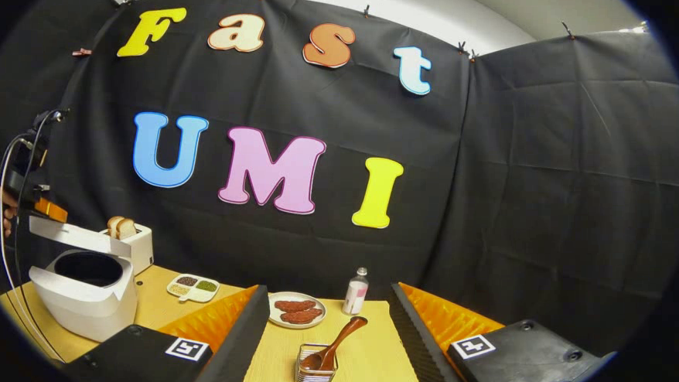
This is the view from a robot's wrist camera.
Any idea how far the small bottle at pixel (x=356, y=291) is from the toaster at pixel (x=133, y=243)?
The distance from the small bottle at pixel (x=356, y=291) to the toaster at pixel (x=133, y=243) is 72.6 cm.

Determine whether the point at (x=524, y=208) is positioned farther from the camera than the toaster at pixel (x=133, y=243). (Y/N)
Y

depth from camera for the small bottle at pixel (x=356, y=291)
The small bottle at pixel (x=356, y=291) is at a depth of 69.3 cm.

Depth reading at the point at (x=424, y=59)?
The point at (x=424, y=59) is at a depth of 100.5 cm.

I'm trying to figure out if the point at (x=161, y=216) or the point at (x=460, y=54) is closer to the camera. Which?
Between the point at (x=460, y=54) and the point at (x=161, y=216), the nearer to the camera turns out to be the point at (x=161, y=216).

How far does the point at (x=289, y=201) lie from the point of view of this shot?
Along the camera's viewing axis, the point at (x=289, y=201) is 89.1 cm out.

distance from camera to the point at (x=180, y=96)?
From the lens, the point at (x=180, y=96) is about 73.3 cm away.

